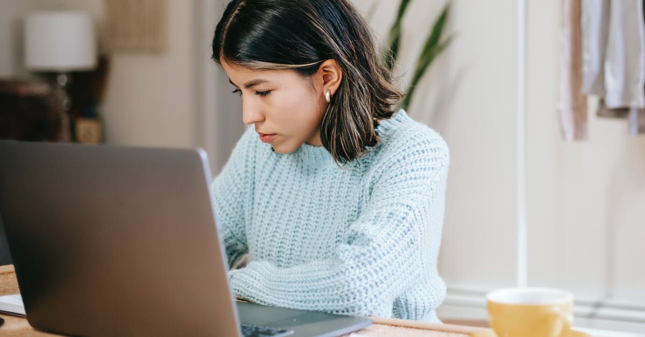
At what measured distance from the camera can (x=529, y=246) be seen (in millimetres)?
2922

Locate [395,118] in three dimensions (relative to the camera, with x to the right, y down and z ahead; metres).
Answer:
(0.14, -0.10, 1.43)

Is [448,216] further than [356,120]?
Yes

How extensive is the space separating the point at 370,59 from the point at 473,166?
1.75m

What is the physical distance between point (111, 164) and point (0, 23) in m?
3.77

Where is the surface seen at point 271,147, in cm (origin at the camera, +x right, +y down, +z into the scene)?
(-10, -4, 153)

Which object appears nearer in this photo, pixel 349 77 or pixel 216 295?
pixel 216 295

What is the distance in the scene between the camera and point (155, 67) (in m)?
4.04

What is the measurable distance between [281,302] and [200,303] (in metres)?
0.29

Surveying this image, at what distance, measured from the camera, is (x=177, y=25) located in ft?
12.9

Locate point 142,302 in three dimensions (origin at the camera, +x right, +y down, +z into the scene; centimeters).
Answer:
(-21, 16, 88)

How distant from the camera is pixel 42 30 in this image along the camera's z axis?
3.88 m

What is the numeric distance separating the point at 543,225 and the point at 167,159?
92.1 inches

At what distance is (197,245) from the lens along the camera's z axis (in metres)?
0.80

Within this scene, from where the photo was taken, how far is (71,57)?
392cm

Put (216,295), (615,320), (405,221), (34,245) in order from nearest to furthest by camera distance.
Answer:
(216,295) < (34,245) < (405,221) < (615,320)

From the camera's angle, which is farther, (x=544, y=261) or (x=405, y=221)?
(x=544, y=261)

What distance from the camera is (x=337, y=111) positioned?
4.39 ft

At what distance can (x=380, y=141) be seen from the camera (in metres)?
1.37

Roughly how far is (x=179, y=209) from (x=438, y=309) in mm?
2484

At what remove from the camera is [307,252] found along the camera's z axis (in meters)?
1.42

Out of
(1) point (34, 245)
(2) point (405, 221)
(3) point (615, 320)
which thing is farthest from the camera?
(3) point (615, 320)

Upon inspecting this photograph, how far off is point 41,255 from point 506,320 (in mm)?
591
